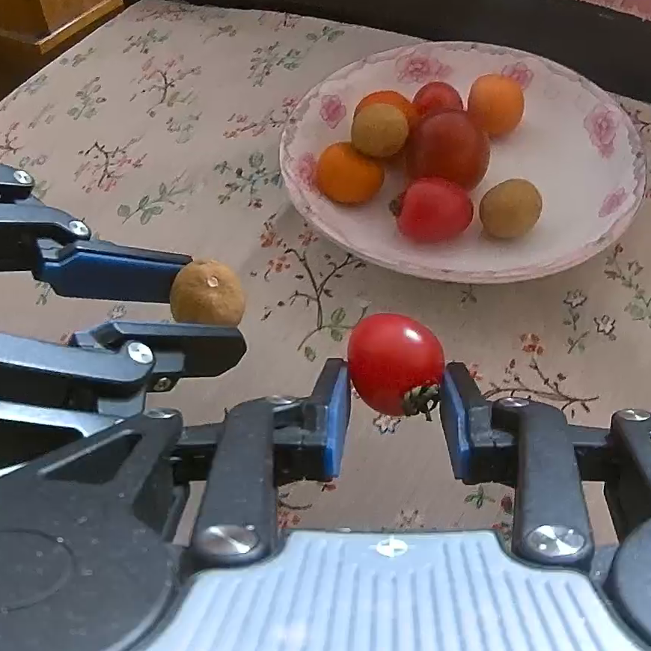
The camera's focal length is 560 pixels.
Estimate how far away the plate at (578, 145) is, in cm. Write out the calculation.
Physical size ≈ 17.7 cm
Edge pixels: (280, 142), (644, 182)
Size in the image = √((644 - 280)² + (182 - 142)²) = 366 px
Distance = focal length × physical size / size in the image = 560 × 17.7 / 366 = 27.1 cm
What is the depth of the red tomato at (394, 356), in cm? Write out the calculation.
Physical size ≈ 2.6 cm
Edge pixels: (384, 413), (403, 315)
Size in the image = √((403 - 384)² + (413 - 315)²) = 100 px
Distance = focal length × physical size / size in the image = 560 × 2.6 / 100 = 14.6 cm
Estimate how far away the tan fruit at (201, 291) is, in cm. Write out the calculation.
Physical size ≈ 2.4 cm
Edge pixels: (171, 289), (244, 295)
Size in the image = √((244 - 171)² + (295 - 289)²) = 73 px
Distance = focal length × physical size / size in the image = 560 × 2.4 / 73 = 18.4 cm
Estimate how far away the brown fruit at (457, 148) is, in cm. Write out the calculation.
Physical size ≈ 3.9 cm
Edge pixels: (408, 139), (489, 155)
Size in the image = √((489 - 408)² + (155 - 139)²) = 83 px
Distance = focal length × physical size / size in the image = 560 × 3.9 / 83 = 26.3 cm
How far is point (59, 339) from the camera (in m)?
0.233
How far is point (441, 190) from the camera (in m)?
0.243
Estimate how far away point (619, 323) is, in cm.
22.8
